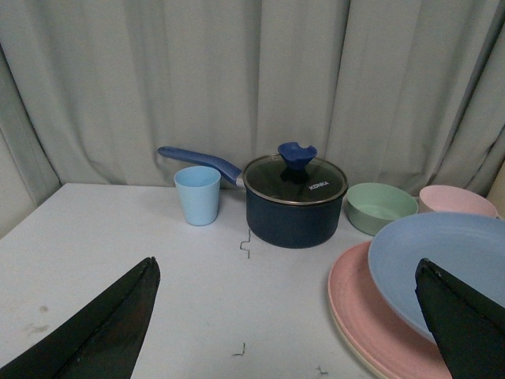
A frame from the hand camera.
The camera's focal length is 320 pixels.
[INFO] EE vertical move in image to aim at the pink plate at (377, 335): down
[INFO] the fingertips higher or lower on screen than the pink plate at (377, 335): higher
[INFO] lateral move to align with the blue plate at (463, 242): right 286mm
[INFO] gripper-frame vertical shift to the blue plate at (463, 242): down 207mm
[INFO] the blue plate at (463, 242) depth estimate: 436mm
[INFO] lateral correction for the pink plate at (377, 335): right
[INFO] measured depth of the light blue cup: 505mm
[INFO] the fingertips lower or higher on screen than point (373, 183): lower
